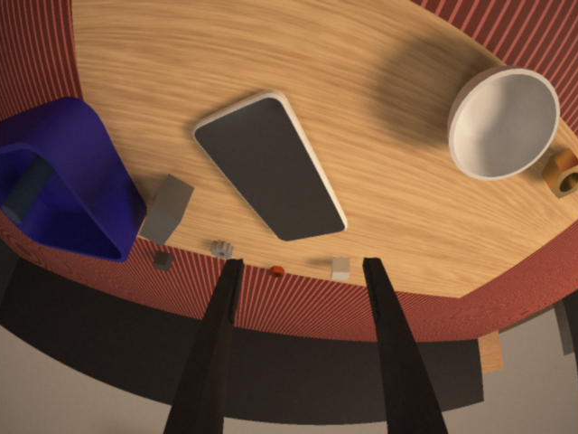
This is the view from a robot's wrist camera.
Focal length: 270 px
The distance between the lens and the bowl at [502, 122] is 13.0 centimetres.
The scene depth at pixel [248, 383] is 54.4 centimetres.
Looking through the camera, the cube at [163, 260] is about 32.3 centimetres away.
